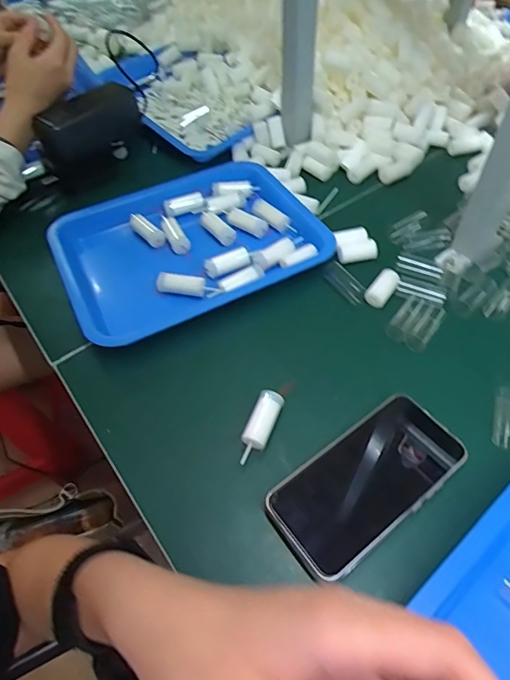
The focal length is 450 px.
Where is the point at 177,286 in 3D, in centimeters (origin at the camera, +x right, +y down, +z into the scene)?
(-8.2, -5.6, 47.4)

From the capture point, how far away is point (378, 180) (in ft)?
1.969

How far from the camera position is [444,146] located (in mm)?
639

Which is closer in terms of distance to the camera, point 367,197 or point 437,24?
point 367,197

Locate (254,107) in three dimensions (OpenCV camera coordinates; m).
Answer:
(-0.001, -0.341, 0.652)

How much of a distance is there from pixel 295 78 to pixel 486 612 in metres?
0.605

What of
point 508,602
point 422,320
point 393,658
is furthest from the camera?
point 422,320

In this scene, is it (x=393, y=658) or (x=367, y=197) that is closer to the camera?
(x=393, y=658)

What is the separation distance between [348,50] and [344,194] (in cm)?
22.7

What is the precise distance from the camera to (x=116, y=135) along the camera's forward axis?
2.054ft

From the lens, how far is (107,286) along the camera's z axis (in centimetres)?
49.4

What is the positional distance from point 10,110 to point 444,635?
26.56 inches

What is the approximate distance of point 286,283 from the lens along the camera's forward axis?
48.1 centimetres

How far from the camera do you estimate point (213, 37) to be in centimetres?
72.1

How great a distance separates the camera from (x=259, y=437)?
0.371m

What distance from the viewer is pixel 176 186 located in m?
0.567

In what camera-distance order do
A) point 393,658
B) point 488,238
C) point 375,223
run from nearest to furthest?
point 393,658 → point 488,238 → point 375,223

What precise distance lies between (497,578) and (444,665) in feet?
0.651

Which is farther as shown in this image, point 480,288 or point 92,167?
point 92,167

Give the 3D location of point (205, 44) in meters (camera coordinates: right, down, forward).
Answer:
(-0.080, -0.483, 0.727)

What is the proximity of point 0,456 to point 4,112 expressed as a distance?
3.002 feet

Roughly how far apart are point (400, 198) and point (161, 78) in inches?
17.49

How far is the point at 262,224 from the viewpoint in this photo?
0.529 m
